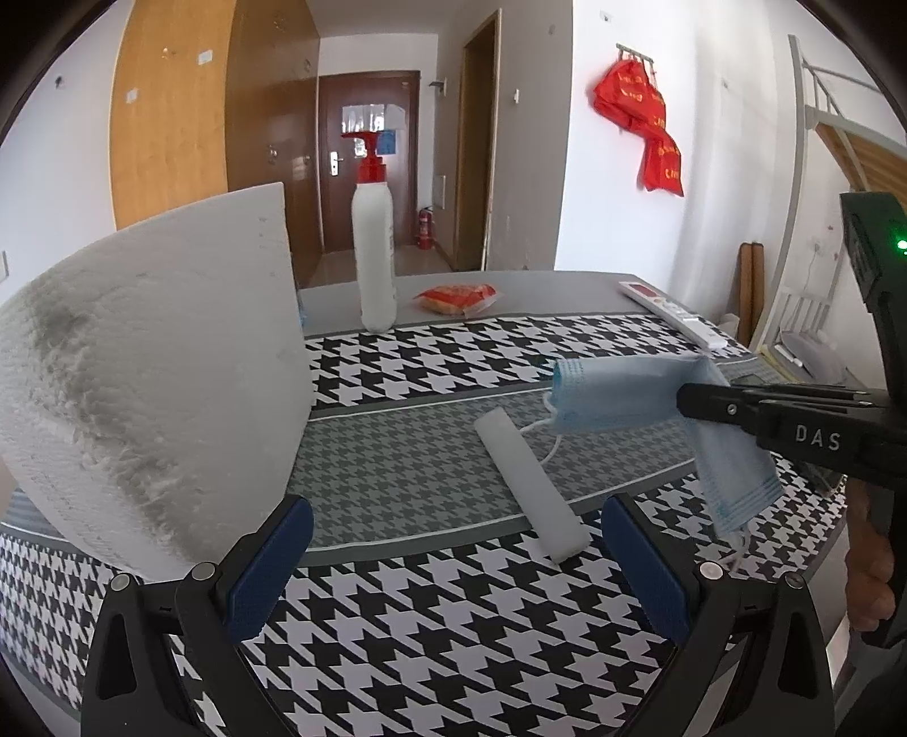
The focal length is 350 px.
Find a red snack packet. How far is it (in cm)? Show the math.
Pixel: (461, 300)
Edges: (416, 301), (496, 301)
Span in the image = 496 - 416 = 80 px
Actual span ≈ 8.9 cm
Distance from the camera = focal length × actual span / span in the image = 350 × 8.9 / 80 = 38.9 cm
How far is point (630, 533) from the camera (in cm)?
8.4
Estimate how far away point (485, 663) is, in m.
0.116
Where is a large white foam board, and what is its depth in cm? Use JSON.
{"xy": [156, 380], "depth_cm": 7.7}
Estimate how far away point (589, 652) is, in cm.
11.6
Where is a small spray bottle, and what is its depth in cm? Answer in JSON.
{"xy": [373, 203], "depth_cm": 26.9}
